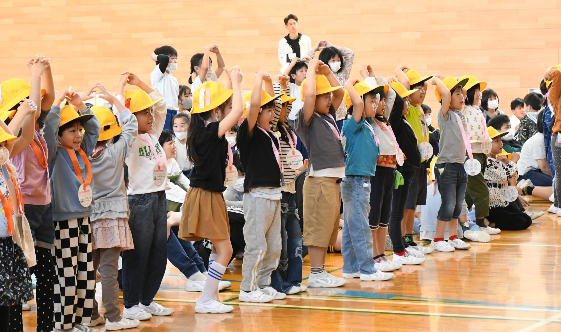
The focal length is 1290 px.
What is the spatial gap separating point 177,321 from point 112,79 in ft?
65.7

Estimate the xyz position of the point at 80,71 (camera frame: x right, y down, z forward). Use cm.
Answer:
(-445, -211, 2853)

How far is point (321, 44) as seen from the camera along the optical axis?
1323cm

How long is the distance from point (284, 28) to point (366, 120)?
1587 cm

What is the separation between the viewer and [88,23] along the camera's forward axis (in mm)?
28562

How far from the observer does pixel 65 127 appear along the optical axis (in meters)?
7.96

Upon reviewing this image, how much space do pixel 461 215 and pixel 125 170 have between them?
591cm

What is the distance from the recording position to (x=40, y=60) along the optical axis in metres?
7.43

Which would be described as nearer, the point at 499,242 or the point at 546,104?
the point at 499,242

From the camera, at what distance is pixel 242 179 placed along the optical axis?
13125 mm

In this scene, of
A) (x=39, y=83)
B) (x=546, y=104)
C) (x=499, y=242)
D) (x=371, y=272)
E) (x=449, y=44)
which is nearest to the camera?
(x=39, y=83)

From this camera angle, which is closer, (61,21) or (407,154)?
(407,154)

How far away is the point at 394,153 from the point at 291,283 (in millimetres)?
1764

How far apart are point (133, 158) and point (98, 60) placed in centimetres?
1997

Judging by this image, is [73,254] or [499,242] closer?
[73,254]

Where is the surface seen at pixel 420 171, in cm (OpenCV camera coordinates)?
(140, 6, 1287)

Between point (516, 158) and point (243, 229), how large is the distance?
902cm

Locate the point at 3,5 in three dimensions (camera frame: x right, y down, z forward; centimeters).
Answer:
(-633, -366, 2936)

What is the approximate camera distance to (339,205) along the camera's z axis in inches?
416

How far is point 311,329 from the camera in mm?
8109

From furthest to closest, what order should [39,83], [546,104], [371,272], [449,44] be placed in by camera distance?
[449,44] > [546,104] > [371,272] > [39,83]

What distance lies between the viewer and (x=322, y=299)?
9.70 m

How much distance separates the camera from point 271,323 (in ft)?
27.6
